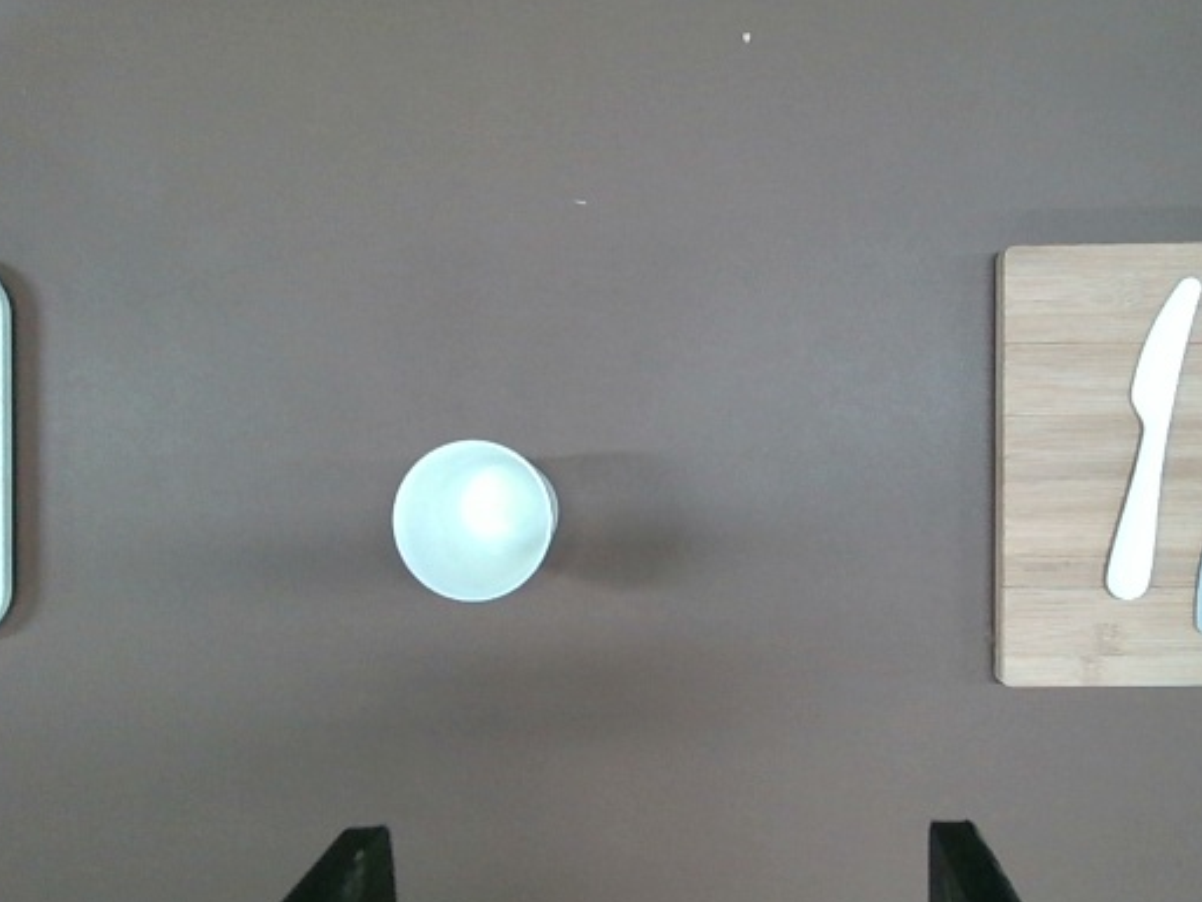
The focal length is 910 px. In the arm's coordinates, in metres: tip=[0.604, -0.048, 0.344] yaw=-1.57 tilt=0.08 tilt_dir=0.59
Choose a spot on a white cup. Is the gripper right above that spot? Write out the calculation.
White cup: pixel (472, 509)
Going straight down, the gripper lands at: (724, 585)
Offset right in the image ≈ -0.140 m
Offset up in the image ≈ 0.044 m
Image right, in the arm's axes = (cos(yaw), sin(yaw)) = (cos(-1.57), sin(-1.57)) = (0.001, -1.000)
Image up, in the arm's axes = (-sin(yaw), cos(yaw)) = (1.000, 0.001)
Move = offset right × image right + offset up × image up = -0.140 × (0.001, -1.000) + 0.044 × (1.000, 0.001) = (0.044, 0.140) m
Goal = tip + move = (0.604, -0.048) + (0.044, 0.140) = (0.648, 0.092) m
Distance to move = √(0.044² + 0.140²) = 0.147 m
Lined up (within 0.02 m)? 0.147 ≥ 0.02, so no
